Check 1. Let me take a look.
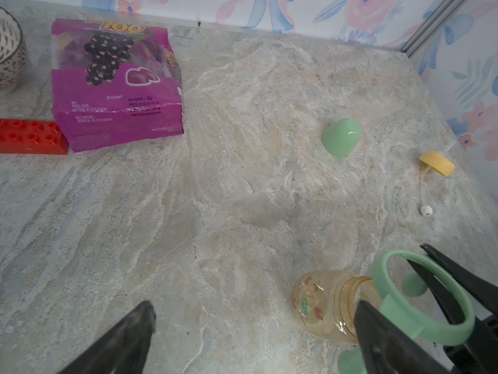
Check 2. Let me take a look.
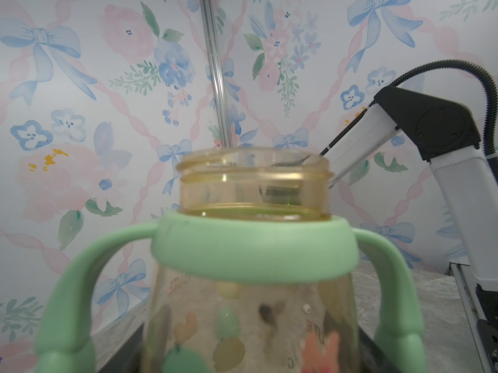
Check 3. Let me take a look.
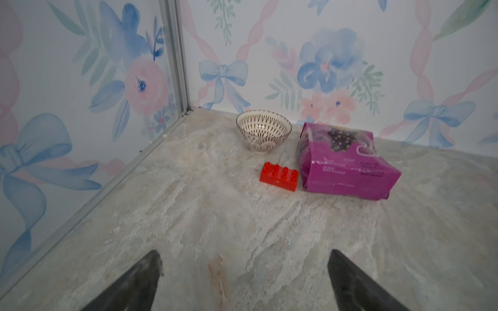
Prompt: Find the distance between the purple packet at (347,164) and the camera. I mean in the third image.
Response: Approximately 265 millimetres

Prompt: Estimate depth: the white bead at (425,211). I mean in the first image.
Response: Approximately 379 millimetres

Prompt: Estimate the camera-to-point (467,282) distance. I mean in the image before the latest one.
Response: Approximately 486 millimetres

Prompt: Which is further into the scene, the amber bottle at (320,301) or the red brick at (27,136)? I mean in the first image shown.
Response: The red brick

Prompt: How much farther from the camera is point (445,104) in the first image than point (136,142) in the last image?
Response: 177 millimetres

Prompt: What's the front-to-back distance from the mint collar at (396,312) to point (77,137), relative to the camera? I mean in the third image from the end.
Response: Approximately 113 millimetres

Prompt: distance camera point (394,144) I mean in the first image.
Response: Approximately 448 millimetres

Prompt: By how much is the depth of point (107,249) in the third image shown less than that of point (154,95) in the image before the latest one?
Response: 454 millimetres

